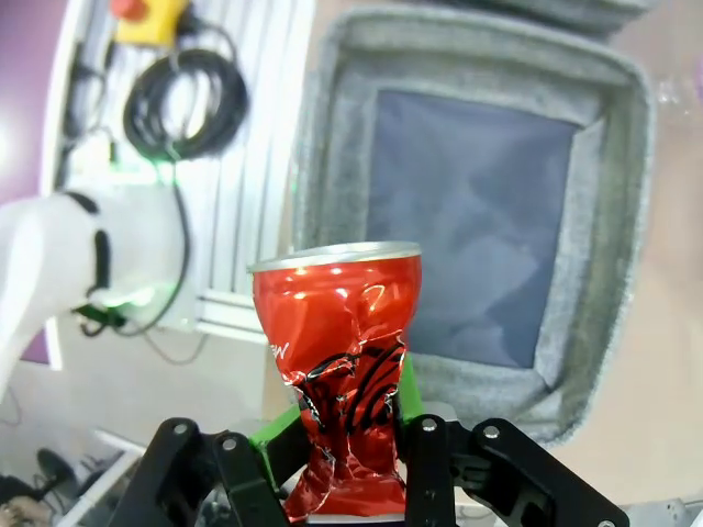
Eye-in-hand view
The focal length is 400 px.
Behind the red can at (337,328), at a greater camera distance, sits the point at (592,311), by 168mm.
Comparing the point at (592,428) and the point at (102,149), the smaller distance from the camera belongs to the point at (592,428).
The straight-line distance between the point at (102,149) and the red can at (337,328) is 491mm.
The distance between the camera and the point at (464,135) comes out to 290mm.
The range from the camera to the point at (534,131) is 280mm.
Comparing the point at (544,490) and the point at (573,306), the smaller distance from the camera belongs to the point at (544,490).
